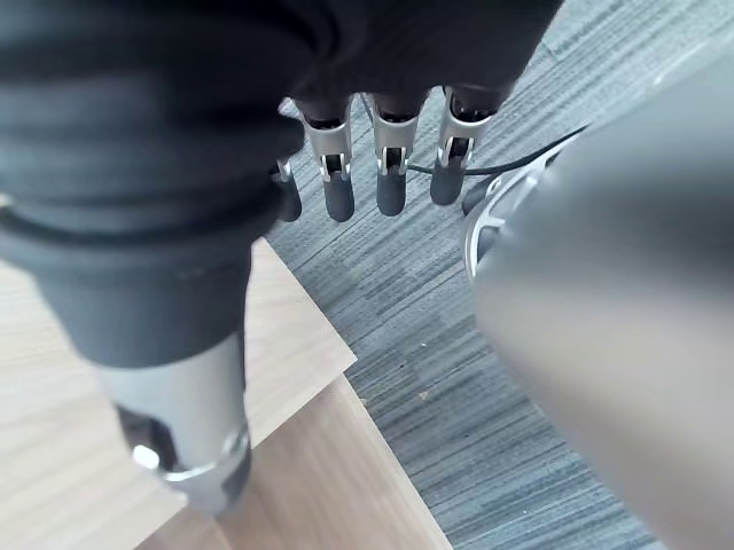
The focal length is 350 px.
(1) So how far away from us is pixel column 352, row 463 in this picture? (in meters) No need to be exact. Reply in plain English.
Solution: The range from the camera to pixel column 352, row 463 is 0.58 meters.
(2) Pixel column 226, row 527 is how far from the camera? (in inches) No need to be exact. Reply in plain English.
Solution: Pixel column 226, row 527 sits 25 inches from the camera.
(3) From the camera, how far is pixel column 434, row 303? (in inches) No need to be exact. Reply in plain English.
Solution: From where the picture was taken, pixel column 434, row 303 is about 23 inches away.
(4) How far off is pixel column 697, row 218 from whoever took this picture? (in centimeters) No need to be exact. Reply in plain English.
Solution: Pixel column 697, row 218 is at a depth of 15 centimeters.
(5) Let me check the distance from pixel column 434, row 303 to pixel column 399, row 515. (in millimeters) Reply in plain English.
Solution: Straight-line distance, pixel column 434, row 303 to pixel column 399, row 515: 351 millimeters.
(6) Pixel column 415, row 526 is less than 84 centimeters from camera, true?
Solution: yes
